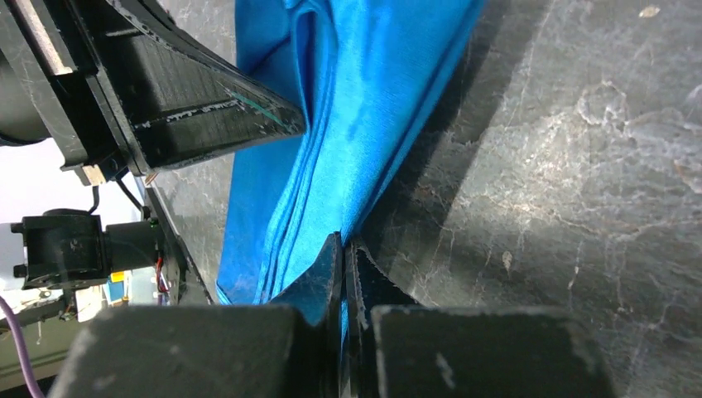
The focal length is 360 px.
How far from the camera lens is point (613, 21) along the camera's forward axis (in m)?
0.090

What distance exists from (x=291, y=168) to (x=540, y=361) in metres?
0.185

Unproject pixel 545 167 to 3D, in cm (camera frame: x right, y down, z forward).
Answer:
(5.8, -1.0, 10.5)

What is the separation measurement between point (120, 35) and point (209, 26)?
0.177 meters

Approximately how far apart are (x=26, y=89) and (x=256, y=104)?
0.090 meters

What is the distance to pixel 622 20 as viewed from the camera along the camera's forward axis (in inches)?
3.48

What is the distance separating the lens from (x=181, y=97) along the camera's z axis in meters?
0.171

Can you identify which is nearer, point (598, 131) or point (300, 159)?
point (598, 131)

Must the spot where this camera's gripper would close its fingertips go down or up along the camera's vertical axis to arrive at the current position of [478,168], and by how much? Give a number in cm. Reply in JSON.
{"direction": "up", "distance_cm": 2.8}

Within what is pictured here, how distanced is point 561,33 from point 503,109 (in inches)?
0.99

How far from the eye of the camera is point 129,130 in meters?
0.162

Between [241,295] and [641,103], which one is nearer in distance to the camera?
[641,103]

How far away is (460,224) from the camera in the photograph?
5.09 inches

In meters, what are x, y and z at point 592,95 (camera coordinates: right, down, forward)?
(0.065, -0.028, 0.095)

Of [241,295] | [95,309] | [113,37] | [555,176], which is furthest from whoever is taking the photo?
[95,309]

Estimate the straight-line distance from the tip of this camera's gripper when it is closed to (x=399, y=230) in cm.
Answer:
2.4

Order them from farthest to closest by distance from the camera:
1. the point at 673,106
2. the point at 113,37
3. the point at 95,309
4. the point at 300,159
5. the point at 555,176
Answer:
the point at 95,309 > the point at 300,159 > the point at 113,37 > the point at 555,176 > the point at 673,106

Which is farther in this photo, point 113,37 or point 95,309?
point 95,309

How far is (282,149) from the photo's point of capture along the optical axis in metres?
0.211

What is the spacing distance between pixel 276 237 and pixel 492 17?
167 millimetres

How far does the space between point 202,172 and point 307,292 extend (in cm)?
30.5

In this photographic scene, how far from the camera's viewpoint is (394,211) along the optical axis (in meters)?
0.155

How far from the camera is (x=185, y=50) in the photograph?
0.527ft

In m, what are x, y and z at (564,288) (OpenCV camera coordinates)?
(0.063, 0.026, 0.104)

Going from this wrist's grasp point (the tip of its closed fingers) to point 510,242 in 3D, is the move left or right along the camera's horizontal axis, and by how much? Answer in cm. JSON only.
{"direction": "right", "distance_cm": 5.4}

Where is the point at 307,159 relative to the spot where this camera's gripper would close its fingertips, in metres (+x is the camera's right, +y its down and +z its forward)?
(-0.021, -0.038, 0.042)

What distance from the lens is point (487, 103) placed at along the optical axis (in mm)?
118
